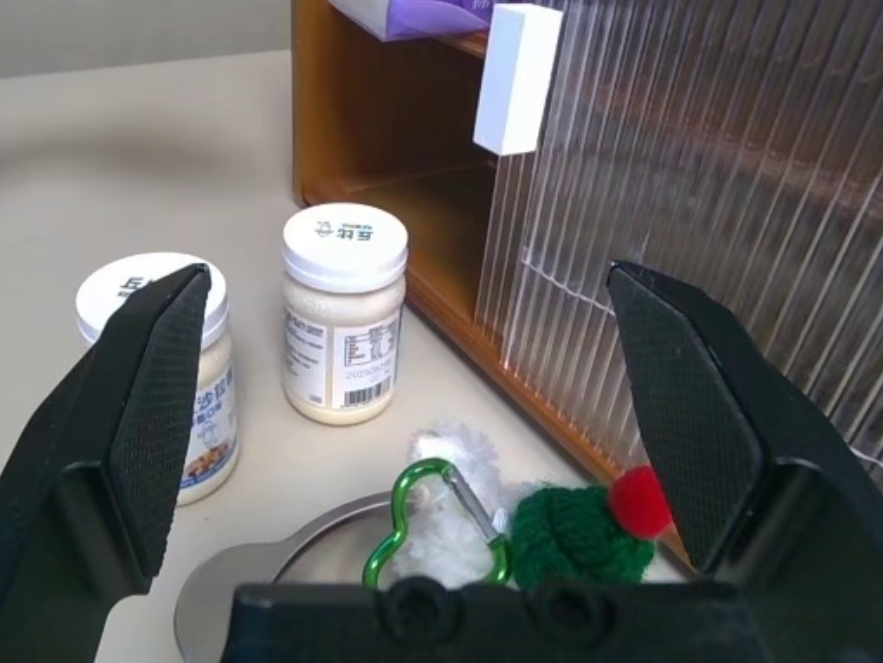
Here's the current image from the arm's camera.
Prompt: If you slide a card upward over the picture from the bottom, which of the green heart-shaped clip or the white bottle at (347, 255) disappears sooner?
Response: the green heart-shaped clip

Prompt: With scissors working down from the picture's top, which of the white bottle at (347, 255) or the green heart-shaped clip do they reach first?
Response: the white bottle

